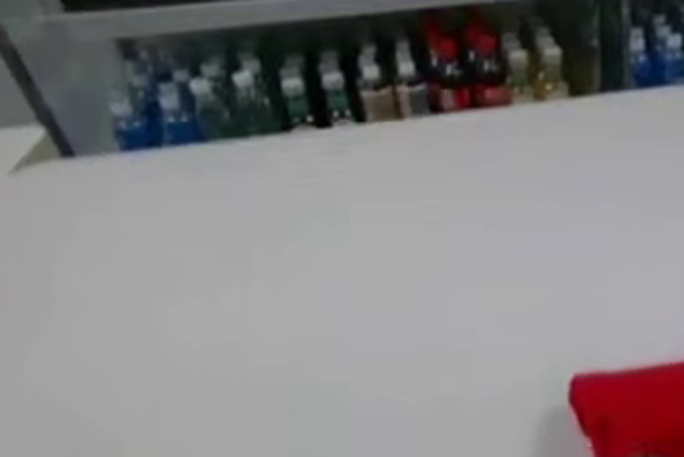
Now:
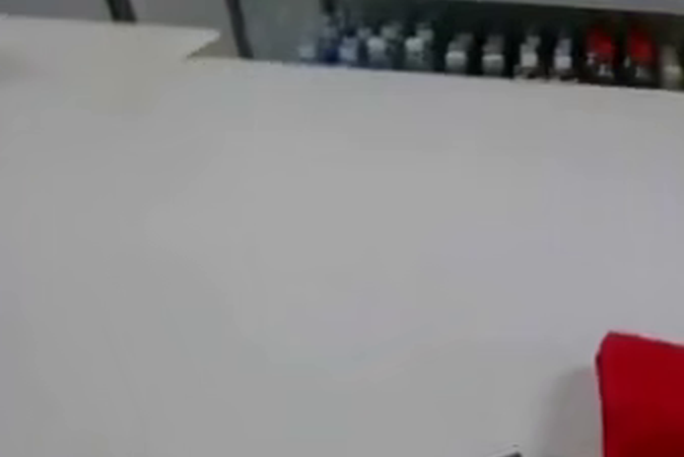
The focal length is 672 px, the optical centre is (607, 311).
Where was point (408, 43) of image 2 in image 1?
[236, 78]
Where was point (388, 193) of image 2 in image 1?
[304, 272]
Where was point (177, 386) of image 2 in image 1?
out of view
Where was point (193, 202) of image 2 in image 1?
[101, 329]
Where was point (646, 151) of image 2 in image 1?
[539, 169]
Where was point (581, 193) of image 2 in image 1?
[493, 228]
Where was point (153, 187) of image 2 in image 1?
[48, 324]
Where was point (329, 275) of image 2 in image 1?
[278, 373]
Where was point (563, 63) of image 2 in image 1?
[407, 70]
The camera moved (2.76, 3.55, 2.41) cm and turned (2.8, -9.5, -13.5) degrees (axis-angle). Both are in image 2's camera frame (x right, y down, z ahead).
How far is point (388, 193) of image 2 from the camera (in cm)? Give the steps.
In image 1: (304, 272)
Lens distortion: small
Without the rotation = (304, 272) rotated by (-2.8, 9.5, 13.5) degrees = (442, 253)
Disparity in y = 253 - 193 = 60 px
Pixels from centre = 253 - 311 = -58 px
Depth = (focal length · move down - pixels from centre · move ahead) / disparity = (672 · 3.55 - (-58) · 2.41) / 60 = (2385.6 - (-139.78)) / 60 = 2525.38 / 60 = 42.1 cm
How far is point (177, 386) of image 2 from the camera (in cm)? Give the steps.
In image 1: out of view, so can't triangulate
Depth ≈ 28.7 cm
